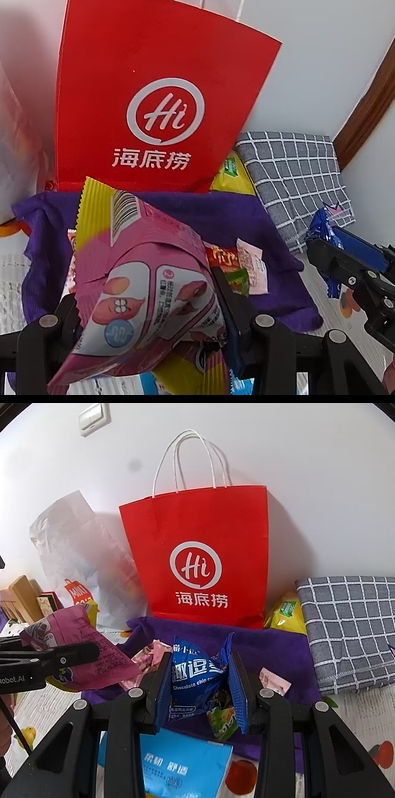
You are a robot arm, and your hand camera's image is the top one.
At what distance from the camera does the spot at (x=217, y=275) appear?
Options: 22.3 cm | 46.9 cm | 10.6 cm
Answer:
10.6 cm
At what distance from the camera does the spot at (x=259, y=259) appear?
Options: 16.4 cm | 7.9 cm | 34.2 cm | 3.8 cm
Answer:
34.2 cm
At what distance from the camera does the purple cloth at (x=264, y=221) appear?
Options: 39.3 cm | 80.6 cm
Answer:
39.3 cm
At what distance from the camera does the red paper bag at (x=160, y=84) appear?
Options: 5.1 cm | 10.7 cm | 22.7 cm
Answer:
22.7 cm
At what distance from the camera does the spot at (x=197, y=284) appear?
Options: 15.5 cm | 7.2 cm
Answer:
7.2 cm
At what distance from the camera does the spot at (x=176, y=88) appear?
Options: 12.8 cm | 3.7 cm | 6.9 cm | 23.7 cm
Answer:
23.7 cm
